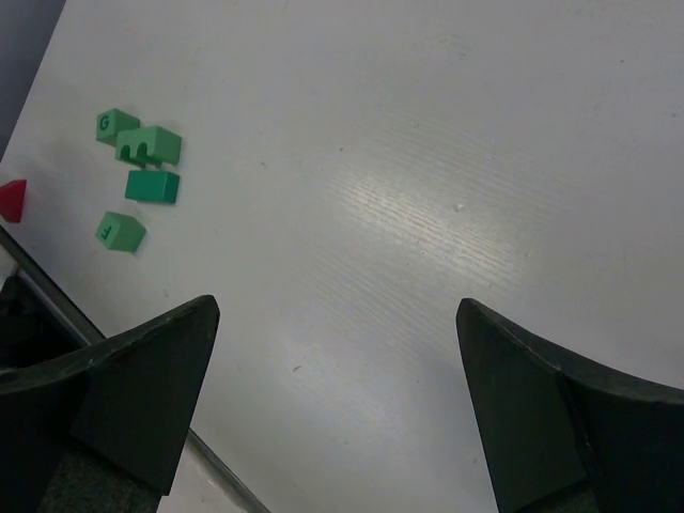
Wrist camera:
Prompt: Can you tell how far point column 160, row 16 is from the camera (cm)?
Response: 46.3

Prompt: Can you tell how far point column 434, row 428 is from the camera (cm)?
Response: 28.2

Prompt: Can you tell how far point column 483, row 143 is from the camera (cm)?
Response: 29.0

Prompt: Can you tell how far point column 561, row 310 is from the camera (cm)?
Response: 25.7

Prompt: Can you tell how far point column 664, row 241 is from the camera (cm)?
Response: 23.9

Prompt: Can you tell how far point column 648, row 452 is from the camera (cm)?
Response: 5.4

